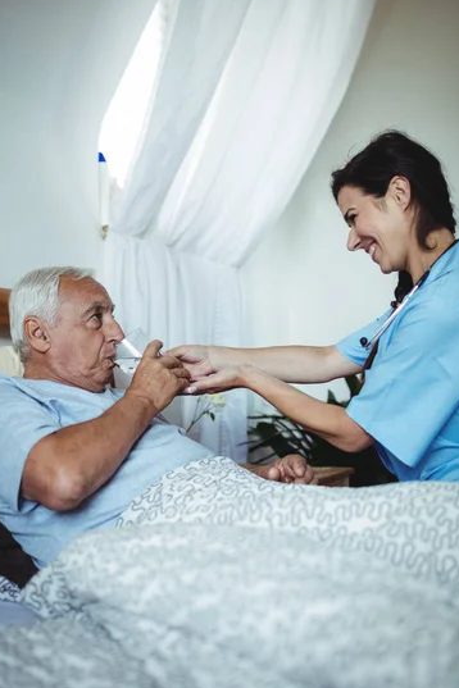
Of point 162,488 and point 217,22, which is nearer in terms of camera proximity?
point 162,488

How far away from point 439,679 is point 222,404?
1.79m

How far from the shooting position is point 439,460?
1.39m

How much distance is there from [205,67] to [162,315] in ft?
2.60

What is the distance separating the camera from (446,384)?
1.33m

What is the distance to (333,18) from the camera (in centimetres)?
248

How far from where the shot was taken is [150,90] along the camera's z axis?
7.49ft

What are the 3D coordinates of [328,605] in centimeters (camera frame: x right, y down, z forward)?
(10, 26, 70)

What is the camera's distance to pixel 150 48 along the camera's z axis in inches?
93.6

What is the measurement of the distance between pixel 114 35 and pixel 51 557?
161cm

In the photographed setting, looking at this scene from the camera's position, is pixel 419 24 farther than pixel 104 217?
Yes

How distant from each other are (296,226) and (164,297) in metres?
1.24

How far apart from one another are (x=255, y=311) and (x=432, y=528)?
2277 millimetres

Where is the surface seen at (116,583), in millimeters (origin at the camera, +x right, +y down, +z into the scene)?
(-130, 275, 816)

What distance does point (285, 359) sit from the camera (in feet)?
6.29

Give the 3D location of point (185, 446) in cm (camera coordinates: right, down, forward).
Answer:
(-9, 21, 145)

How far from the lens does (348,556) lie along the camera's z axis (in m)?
0.82

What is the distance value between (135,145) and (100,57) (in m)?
0.30

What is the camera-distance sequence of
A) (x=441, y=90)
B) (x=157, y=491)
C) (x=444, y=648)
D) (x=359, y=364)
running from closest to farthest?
1. (x=444, y=648)
2. (x=157, y=491)
3. (x=359, y=364)
4. (x=441, y=90)

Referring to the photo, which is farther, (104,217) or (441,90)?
(441,90)

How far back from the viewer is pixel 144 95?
238 centimetres

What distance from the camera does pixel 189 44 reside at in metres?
2.07

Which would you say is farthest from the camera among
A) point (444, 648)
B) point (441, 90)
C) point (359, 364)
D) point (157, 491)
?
point (441, 90)
